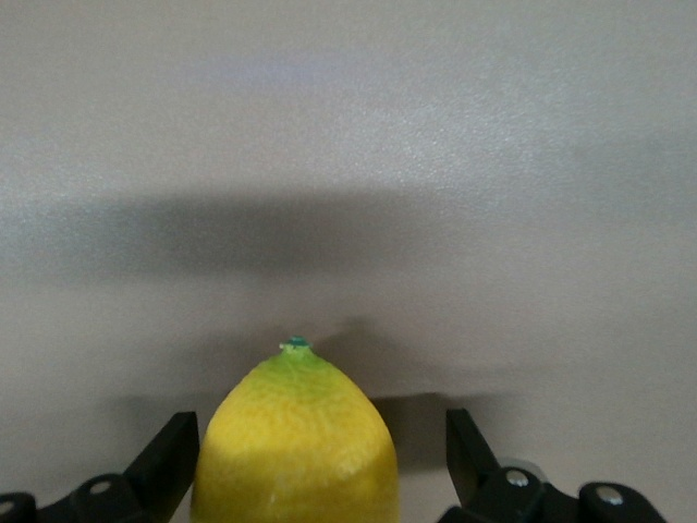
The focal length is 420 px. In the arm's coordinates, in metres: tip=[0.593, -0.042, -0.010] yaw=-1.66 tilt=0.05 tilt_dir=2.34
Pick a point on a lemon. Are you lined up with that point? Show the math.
Lemon: pixel (295, 447)
Going straight down, the gripper lands at: (323, 416)
Error right in the image ≈ -0.002 m
Error up in the image ≈ 0.022 m, after correcting for the viewing angle (in raw pixels, the point is below the landing spot)
Image right, in the arm's axes = (cos(yaw), sin(yaw)) = (cos(-1.66), sin(-1.66)) = (-0.089, -0.996)
Image up, in the arm's axes = (-sin(yaw), cos(yaw)) = (0.996, -0.089)
Move = error right * image right + error up * image up = -0.002 * (-0.089, -0.996) + 0.022 * (0.996, -0.089) = (0.022, 0.000) m
New position = tip + move = (0.593, -0.042) + (0.022, 0.000) = (0.615, -0.042) m
Distance to move = sqrt(0.022^2 + 0.000^2) = 0.022 m
Lined up (within 0.02 m)? 0.022 >= 0.02, so no
